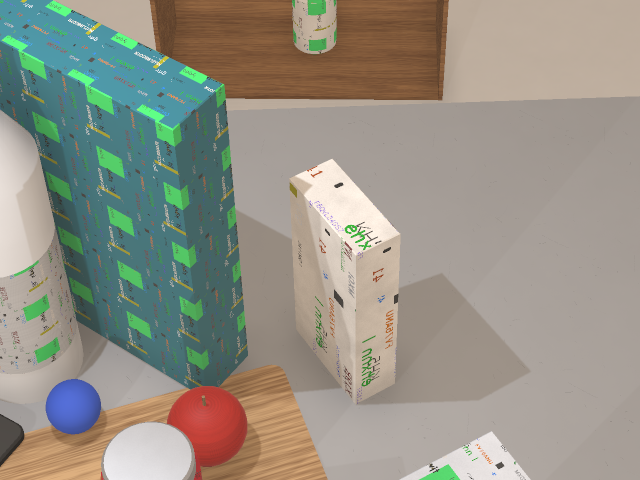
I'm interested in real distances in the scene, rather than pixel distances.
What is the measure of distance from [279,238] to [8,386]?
10.77 inches

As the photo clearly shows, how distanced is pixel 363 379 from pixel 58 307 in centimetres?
24.3

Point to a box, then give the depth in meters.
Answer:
(132,187), 1.021 meters

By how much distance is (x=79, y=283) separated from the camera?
1171 mm

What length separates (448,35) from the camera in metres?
2.888

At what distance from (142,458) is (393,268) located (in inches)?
9.09

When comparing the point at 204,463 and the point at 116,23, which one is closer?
the point at 204,463

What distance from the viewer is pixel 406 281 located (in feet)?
4.086

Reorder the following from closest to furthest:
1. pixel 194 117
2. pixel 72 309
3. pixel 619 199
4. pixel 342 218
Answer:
pixel 194 117, pixel 342 218, pixel 72 309, pixel 619 199

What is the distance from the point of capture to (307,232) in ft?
3.579

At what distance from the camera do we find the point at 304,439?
3.737 ft

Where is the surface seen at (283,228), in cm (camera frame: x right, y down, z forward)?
(-3.2, -1.0, 128.8)

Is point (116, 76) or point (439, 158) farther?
point (439, 158)

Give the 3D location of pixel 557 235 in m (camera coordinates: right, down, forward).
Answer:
(0.208, -0.004, 1.277)

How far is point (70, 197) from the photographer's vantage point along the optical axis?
1.087 metres

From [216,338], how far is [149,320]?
2.16 inches

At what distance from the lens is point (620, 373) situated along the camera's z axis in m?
1.177

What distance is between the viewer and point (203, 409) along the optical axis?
1090mm
